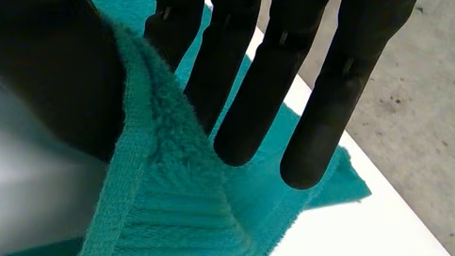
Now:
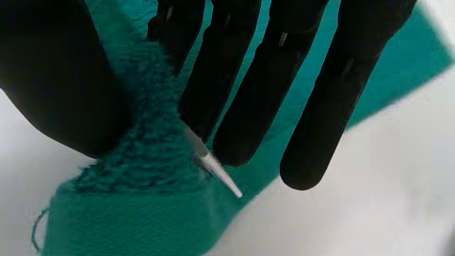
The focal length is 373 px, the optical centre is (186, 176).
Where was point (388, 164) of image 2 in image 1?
out of view
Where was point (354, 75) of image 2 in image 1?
on the gripper
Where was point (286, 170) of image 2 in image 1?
on the gripper
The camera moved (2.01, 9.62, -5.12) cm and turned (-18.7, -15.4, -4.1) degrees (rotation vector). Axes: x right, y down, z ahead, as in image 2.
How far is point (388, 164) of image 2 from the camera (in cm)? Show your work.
Same point in image 1: out of view, so can't triangulate
Depth by eye ≈ 25.6 cm
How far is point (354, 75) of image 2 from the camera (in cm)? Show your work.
Same point in image 1: it moves with the camera, so can't triangulate
Depth by eye ≈ 11.6 cm
